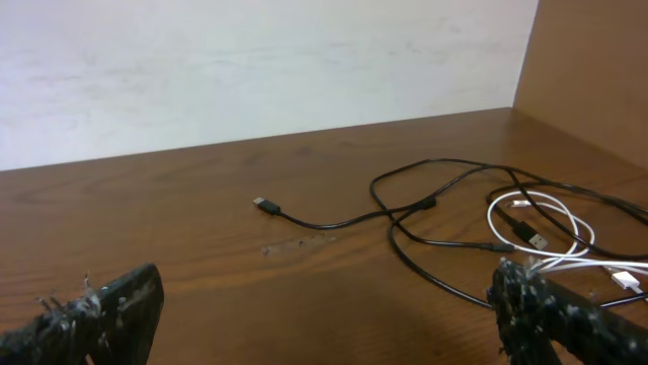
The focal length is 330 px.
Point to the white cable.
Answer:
(592, 237)

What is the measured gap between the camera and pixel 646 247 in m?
0.339

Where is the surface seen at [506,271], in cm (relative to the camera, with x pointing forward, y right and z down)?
(8.8, 5.0, 2.4)

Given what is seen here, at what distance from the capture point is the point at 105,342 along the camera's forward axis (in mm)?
71

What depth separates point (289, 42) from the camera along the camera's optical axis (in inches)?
21.05

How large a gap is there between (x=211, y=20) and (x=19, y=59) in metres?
0.278

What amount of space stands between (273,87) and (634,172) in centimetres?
55.9

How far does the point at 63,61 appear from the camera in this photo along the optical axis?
0.482 meters

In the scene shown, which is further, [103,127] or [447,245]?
[103,127]

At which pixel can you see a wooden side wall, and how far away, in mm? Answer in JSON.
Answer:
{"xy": [586, 70], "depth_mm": 548}

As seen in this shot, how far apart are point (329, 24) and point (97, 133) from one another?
0.425 metres

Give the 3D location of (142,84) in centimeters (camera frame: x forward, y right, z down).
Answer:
(51.7, -28.3, -15.3)

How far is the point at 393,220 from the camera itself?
1.281ft

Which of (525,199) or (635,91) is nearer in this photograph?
(525,199)

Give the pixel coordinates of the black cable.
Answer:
(324,225)

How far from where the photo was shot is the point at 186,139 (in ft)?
1.889

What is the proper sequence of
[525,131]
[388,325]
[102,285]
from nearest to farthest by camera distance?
[388,325] < [102,285] < [525,131]

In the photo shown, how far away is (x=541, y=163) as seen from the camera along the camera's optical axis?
1.631 ft

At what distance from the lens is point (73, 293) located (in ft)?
1.031

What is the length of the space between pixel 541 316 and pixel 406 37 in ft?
1.986
